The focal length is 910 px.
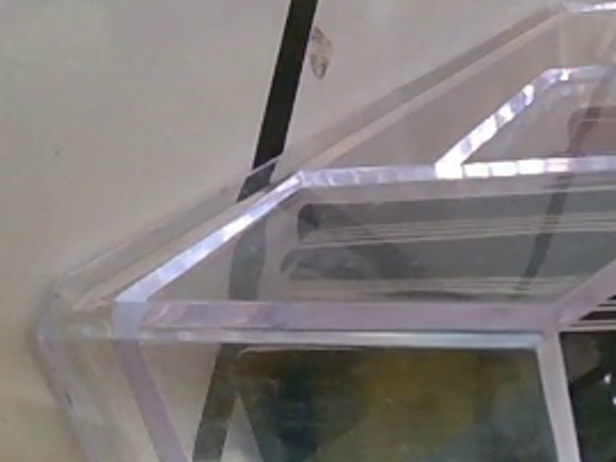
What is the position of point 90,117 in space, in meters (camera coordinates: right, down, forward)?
(-0.021, -0.011, 0.089)

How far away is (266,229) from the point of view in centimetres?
10.2

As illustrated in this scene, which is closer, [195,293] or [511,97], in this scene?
[195,293]

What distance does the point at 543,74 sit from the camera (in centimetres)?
13.7

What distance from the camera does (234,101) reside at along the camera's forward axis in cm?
10.1

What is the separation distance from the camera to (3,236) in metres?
0.085

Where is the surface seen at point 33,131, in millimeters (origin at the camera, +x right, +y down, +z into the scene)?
(-25, -9, 86)

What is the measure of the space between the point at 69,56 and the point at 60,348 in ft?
0.092

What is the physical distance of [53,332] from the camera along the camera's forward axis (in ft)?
0.294

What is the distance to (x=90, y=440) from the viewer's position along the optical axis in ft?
0.308

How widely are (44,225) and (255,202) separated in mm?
25

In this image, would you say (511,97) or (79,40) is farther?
(511,97)

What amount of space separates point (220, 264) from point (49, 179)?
2.0 cm

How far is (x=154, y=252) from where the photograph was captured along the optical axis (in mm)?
96

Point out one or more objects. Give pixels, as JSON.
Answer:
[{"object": "tilted clear tray", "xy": [417, 142]}]

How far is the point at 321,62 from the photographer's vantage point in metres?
0.108
